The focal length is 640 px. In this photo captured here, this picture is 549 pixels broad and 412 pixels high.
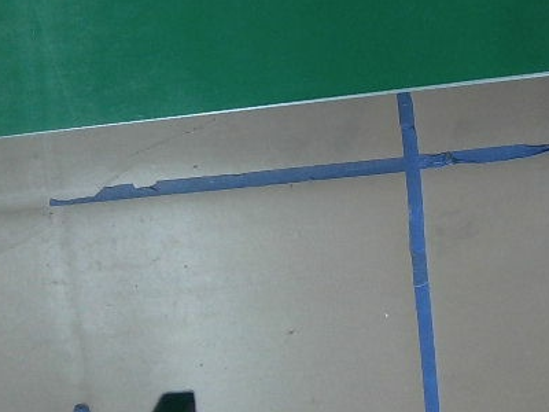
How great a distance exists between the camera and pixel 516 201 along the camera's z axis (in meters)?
0.42

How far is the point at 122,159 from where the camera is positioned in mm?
447

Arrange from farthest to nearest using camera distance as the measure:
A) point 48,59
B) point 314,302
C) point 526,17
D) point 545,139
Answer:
1. point 314,302
2. point 545,139
3. point 48,59
4. point 526,17

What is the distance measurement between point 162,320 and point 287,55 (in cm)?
21.5

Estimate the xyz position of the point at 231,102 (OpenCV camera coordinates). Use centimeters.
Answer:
(-2.4, -5.8, 36.1)

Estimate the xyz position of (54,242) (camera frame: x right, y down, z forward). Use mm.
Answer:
(-152, 25, 463)

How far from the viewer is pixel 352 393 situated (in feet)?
1.50

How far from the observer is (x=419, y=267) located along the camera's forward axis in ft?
1.43

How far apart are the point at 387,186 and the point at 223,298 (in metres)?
0.14

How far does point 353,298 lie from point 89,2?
252mm

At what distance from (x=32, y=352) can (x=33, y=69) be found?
212mm

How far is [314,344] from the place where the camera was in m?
0.45

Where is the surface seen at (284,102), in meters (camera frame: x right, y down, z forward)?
(0.006, -0.058, 0.357)

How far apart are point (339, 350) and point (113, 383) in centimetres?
16.3

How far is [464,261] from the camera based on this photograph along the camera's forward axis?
16.94 inches

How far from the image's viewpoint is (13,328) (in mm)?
477

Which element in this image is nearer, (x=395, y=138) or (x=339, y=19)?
(x=339, y=19)

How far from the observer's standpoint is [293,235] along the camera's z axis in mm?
442

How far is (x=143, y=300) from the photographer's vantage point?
462mm

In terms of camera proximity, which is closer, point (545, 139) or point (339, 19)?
point (339, 19)

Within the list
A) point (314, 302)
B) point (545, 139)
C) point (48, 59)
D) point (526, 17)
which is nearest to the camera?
point (526, 17)

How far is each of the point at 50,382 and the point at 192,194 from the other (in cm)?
17.3

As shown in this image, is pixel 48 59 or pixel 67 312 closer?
pixel 48 59
